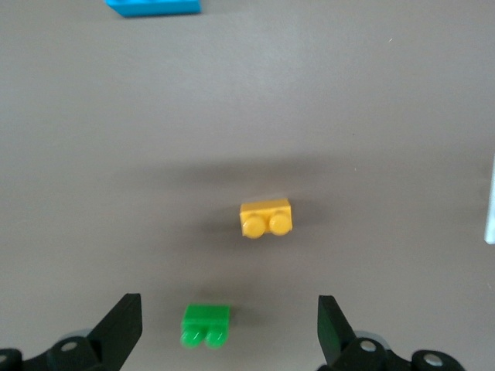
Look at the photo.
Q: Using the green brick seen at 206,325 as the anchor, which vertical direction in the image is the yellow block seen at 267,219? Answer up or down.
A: up
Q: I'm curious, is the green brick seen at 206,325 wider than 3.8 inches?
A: no
